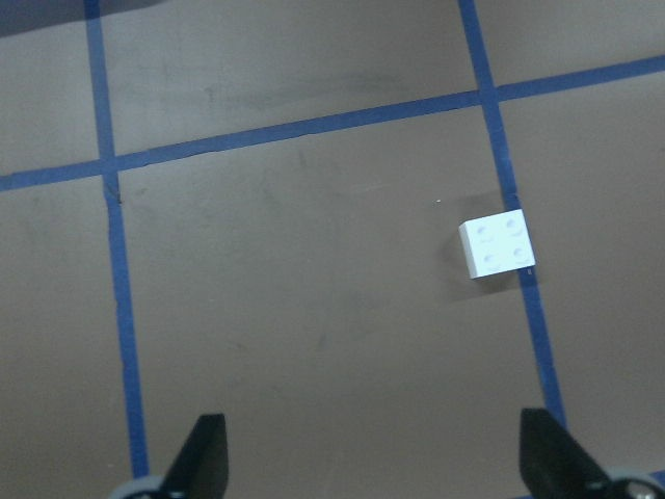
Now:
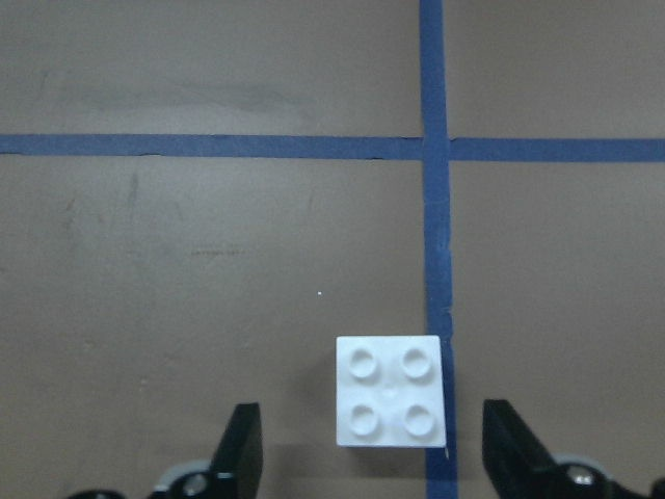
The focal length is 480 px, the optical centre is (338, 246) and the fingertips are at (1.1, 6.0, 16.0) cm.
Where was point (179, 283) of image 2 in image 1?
[350, 213]
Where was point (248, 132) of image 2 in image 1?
[366, 107]
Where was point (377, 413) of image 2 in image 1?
[497, 256]
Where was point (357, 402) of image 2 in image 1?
[485, 253]
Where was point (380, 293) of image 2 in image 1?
[474, 193]
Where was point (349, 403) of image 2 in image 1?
[481, 254]
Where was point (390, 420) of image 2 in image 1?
[505, 258]
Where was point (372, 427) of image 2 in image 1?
[497, 263]
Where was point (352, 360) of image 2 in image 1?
[477, 232]
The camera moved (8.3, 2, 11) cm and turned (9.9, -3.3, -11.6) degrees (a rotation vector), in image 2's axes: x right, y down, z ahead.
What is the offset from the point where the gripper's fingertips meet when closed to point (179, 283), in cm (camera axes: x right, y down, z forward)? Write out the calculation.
Match in image 1: (350, 213)
Lens distortion: small
Without the rotation = (350, 213) rotated by (-9.9, 3.3, 11.6) degrees = (376, 302)
Parallax in x = 376 - 179 = 197 px
Pixels from centre = 376 - 338 = 38 px
Depth = (focal length * move right - pixels from centre * move ahead) / parallax = (480 * 8.3 - 38 * 11) / 197 = (3984 - 418) / 197 = 3566 / 197 = 18.1 cm
Right of the camera = (x - centre x) * depth / focal length = (179 - 338) * 18.1 / 480 = -6.0 cm
Down from the camera = (y - centre y) * depth / focal length = (283 - 246) * 18.1 / 480 = 1.4 cm
Offset = (right, down, depth) - fingertips = (-6.0, 1.4, 18.1) - (1.1, 6.0, 16.0) = (-7.1, -4.6, 2.1) cm
Between the fingers? no
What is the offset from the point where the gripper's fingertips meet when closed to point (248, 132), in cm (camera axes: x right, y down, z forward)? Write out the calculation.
Match in image 1: (366, 107)
Lens distortion: small
Without the rotation = (366, 107) rotated by (-9.9, 3.3, 11.6) degrees = (411, 203)
Parallax in x = 411 - 248 = 163 px
Pixels from centre = 411 - 338 = 73 px
Depth = (focal length * move right - pixels from centre * move ahead) / parallax = (480 * 8.3 - 73 * 11) / 163 = (3984 - 803) / 163 = 3181 / 163 = 19.5 cm
Right of the camera = (x - centre x) * depth / focal length = (248 - 338) * 19.5 / 480 = -3.7 cm
Down from the camera = (y - centre y) * depth / focal length = (132 - 246) * 19.5 / 480 = -4.6 cm
Offset = (right, down, depth) - fingertips = (-3.7, -4.6, 19.5) - (1.1, 6.0, 16.0) = (-4.8, -10.6, 3.5) cm
Between the fingers? no
